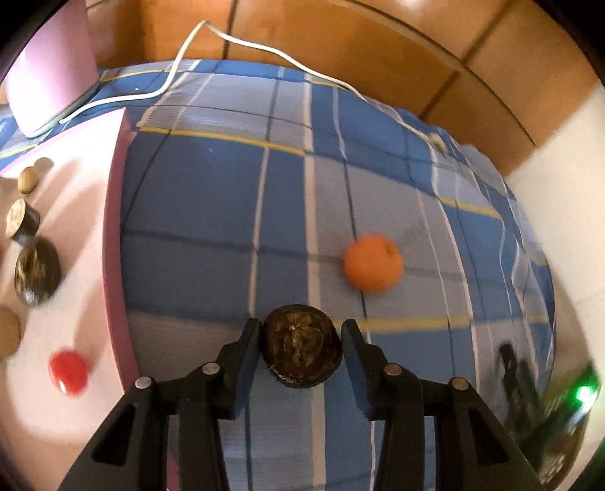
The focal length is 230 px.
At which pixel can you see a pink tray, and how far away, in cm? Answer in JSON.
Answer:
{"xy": [114, 234], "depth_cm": 10.4}

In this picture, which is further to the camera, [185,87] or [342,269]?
[185,87]

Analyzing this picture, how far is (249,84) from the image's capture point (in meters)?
0.23

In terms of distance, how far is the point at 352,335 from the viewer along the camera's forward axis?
9.6cm

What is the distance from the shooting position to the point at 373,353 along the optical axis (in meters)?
0.08

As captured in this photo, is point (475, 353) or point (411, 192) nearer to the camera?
point (475, 353)

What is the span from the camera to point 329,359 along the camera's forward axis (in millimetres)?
100

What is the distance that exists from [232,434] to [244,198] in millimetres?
154

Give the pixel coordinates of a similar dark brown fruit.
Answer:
(37, 271)

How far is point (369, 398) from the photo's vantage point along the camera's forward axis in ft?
0.21

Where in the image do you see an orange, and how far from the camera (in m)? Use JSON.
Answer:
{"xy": [373, 263], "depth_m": 0.139}

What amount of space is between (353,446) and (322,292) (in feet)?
0.35

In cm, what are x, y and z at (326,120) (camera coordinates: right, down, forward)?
(3.1, -16.9, 23.7)

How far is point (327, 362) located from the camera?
0.325 feet

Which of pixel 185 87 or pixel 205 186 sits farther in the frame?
pixel 185 87

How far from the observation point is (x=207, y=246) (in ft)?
0.46

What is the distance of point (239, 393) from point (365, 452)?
0.11m

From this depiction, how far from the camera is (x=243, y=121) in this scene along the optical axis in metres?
0.20

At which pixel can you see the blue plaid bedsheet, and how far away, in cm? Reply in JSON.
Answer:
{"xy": [212, 196], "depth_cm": 15.4}

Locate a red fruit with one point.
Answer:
(68, 372)

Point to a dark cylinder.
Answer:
(22, 223)

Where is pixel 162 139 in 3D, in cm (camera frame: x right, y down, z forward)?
(-12.2, -11.0, 15.8)

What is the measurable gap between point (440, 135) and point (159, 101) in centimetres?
48.5
